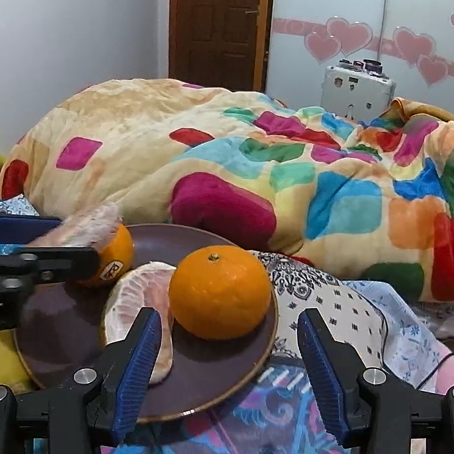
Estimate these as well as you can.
To push the peeled wedge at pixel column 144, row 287 toward the orange at pixel column 220, row 292, should I put my hand on the left or right side of the peeled wedge, as seen from the camera?
left

Someone behind the camera has a finger on the peeled wedge. Should I tell them to slide it left or right to reach the orange at pixel column 220, row 292?
right

